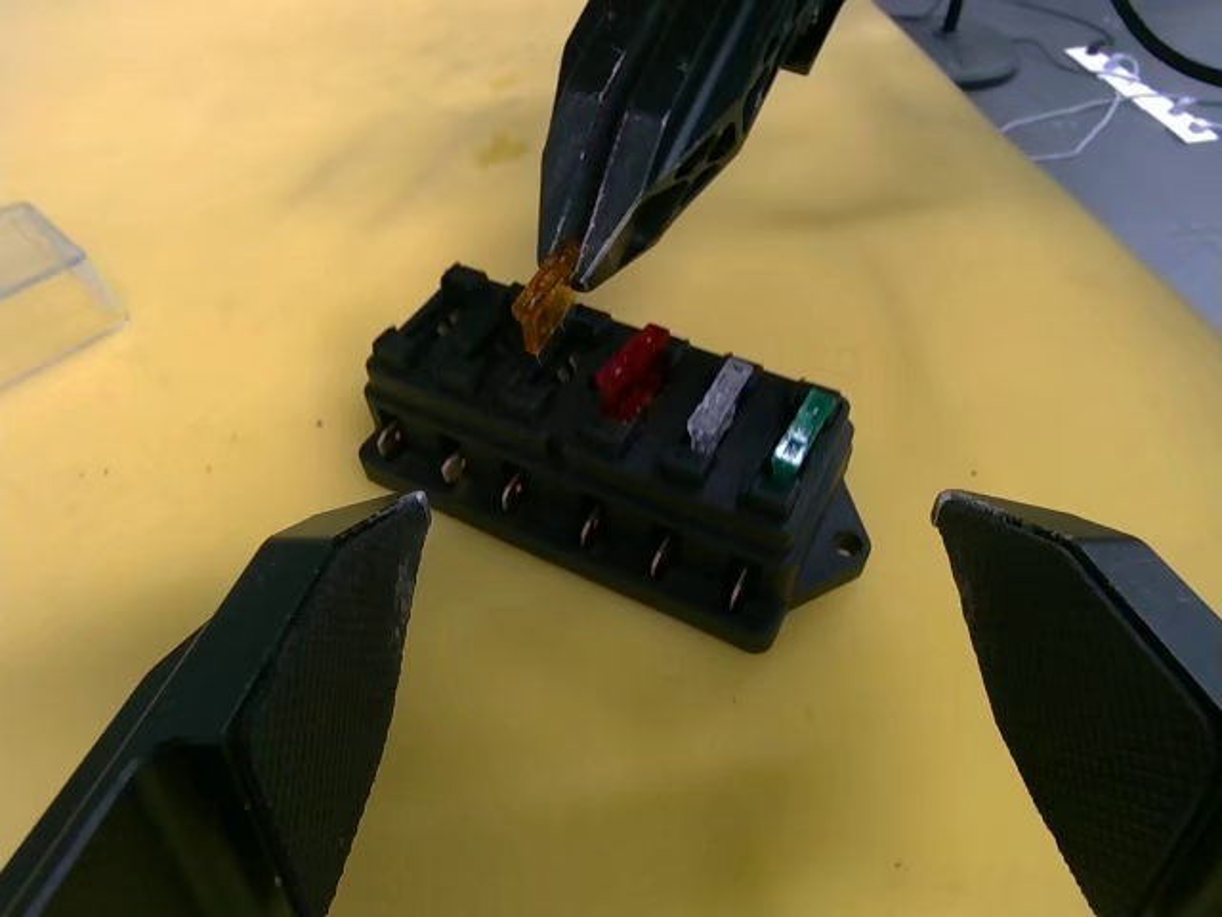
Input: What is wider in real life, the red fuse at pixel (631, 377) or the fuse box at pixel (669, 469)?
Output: fuse box
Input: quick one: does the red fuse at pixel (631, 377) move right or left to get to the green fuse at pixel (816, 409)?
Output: right
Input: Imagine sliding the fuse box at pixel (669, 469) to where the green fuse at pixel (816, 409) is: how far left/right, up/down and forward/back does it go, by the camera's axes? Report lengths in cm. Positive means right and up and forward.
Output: +2.6, +1.0, +0.2
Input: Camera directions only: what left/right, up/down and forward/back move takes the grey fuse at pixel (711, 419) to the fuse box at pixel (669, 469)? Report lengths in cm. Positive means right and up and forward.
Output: -0.8, -0.9, -0.3
